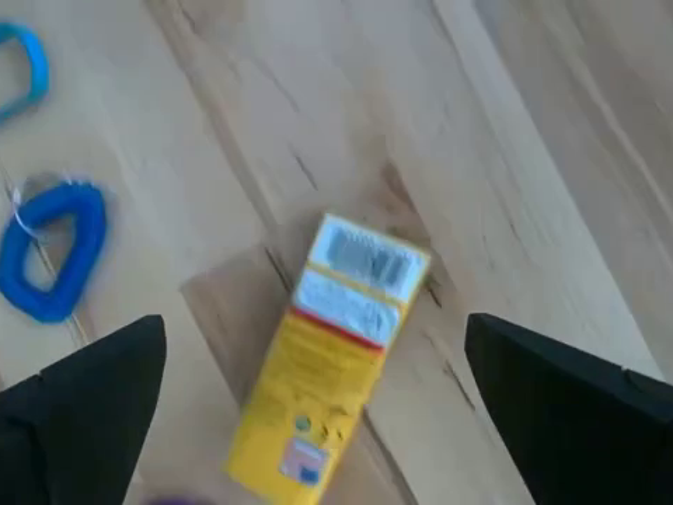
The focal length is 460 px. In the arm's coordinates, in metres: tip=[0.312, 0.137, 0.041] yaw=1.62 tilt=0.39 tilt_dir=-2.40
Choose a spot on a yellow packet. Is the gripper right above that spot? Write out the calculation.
Yellow packet: pixel (337, 357)
Going straight down, the gripper lands at: (345, 304)
Offset right in the picture ≈ -0.002 m
Offset up in the picture ≈ -0.017 m
Picture right, in the arm's axes = (cos(yaw), sin(yaw)) = (cos(1.62), sin(1.62)) = (-0.049, 0.999)
Picture up, in the arm's axes = (-sin(yaw), cos(yaw)) = (-0.999, -0.049)
Move = offset right × picture right + offset up × picture up = -0.002 × (-0.049, 0.999) + (-0.017) × (-0.999, -0.049) = (0.017, -0.001) m
Goal = tip + move = (0.312, 0.137) + (0.017, -0.001) = (0.329, 0.136) m
Length of the move = √(0.017² + (-0.001)²) = 0.017 m
Lined up (within 0.02 m)? 0.017 < 0.02, so yes
